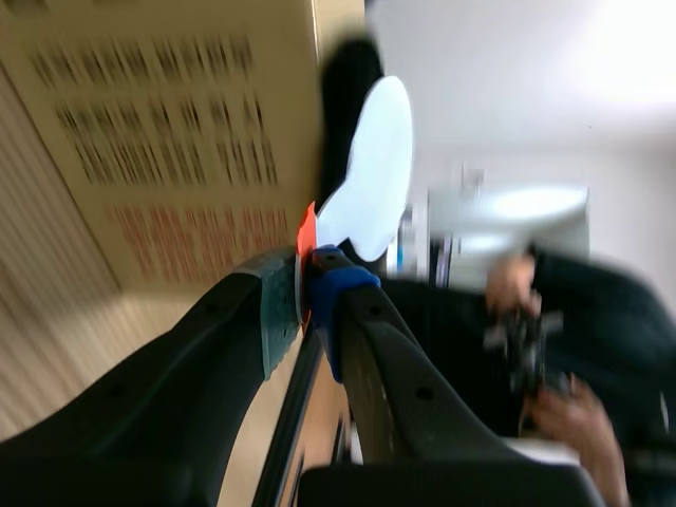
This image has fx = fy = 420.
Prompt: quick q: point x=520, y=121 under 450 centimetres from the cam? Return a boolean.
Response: true

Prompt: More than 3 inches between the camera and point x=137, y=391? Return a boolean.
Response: false

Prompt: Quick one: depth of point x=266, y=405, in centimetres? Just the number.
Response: 37.0

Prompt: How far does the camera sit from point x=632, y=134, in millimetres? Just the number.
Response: 2037

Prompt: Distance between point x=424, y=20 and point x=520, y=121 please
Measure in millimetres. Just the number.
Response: 896

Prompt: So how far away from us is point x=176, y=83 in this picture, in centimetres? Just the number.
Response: 12.0

